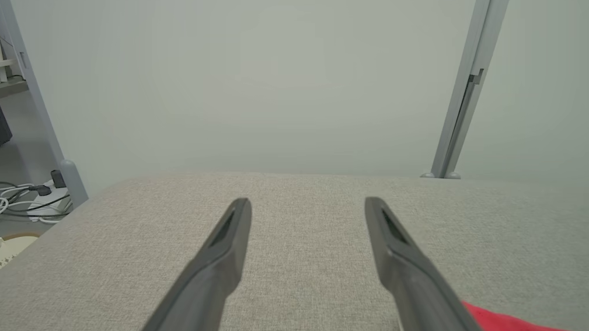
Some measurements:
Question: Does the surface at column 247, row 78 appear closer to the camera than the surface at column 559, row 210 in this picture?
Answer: No.

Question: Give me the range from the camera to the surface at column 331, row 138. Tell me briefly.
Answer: About 710 mm from the camera.

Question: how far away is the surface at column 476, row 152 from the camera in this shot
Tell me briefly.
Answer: I'd estimate 708 mm.

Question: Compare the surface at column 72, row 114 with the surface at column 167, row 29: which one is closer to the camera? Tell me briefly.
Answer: The surface at column 167, row 29.

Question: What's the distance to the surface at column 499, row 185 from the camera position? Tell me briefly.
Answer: The depth is 406 mm.

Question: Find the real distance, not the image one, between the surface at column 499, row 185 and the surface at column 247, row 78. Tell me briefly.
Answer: Straight line: 537 mm.

